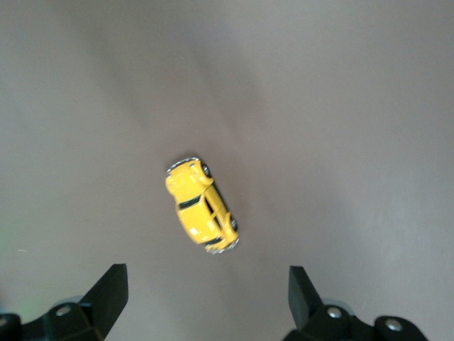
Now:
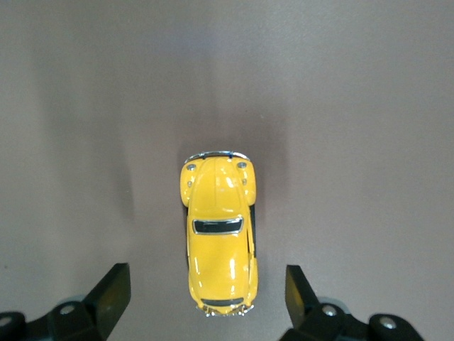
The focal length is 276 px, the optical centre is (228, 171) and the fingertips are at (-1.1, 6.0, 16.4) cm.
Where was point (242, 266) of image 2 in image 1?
[208, 220]
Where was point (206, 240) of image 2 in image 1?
[185, 211]
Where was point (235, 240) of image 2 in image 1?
[199, 207]
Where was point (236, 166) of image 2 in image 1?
[189, 167]
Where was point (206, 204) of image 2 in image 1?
[179, 194]
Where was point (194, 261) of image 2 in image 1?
[184, 223]
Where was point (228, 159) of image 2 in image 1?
[185, 164]
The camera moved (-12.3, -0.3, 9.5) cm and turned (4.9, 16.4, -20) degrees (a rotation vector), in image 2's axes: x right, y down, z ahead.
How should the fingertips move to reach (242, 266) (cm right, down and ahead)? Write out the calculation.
In image 1: (208, 220)
Lens distortion: small
Without the rotation = (208, 220) rotated by (-4.9, -16.4, 20) degrees = (103, 224)
Shift in x = 103 − 242 = -139 px
Pixels from centre = 103 − 228 = -125 px
Depth = (focal length × move right − pixels from centre × move ahead) / shift = (276 × (-12.3) − (-125) × 9.5) / (-139) = (-3394.8 − (-1187.5)) / (-139) = -2207.3 / (-139) = 15.9 cm
Right of the camera = (x − centre x) × depth / focal length = (242 − 228) × 15.9 / 276 = 0.8 cm
Down from the camera = (y − centre y) × depth / focal length = (266 − 171) × 15.9 / 276 = 5.5 cm
From the fingertips = (right, down, depth) − fingertips = (0.8, 5.5, 15.9) − (-1.1, 6.0, 16.4) = (1.9, -0.5, -0.5) cm
Would the fingertips close on that exact spot? yes
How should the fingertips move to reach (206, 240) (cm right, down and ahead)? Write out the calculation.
In image 1: (185, 211)
Lens distortion: small
Without the rotation = (185, 211) rotated by (-4.9, -16.4, 20) degrees = (81, 206)
Shift in x = 81 − 206 = -125 px
Pixels from centre = 81 − 228 = -147 px
Depth = (focal length × move right − pixels from centre × move ahead) / shift = (276 × (-12.3) − (-147) × 9.5) / (-125) = (-3394.8 − (-1396.5)) / (-125) = -1998.3 / (-125) = 16.0 cm
Right of the camera = (x − centre x) × depth / focal length = (206 − 228) × 16.0 / 276 = -1.3 cm
Down from the camera = (y − centre y) × depth / focal length = (240 − 171) × 16.0 / 276 = 4.0 cm
From the fingertips = (right, down, depth) − fingertips = (-1.3, 4.0, 16.0) − (-1.1, 6.0, 16.4) = (-0.2, -2.0, -0.4) cm
Would the fingertips close on that exact spot? no
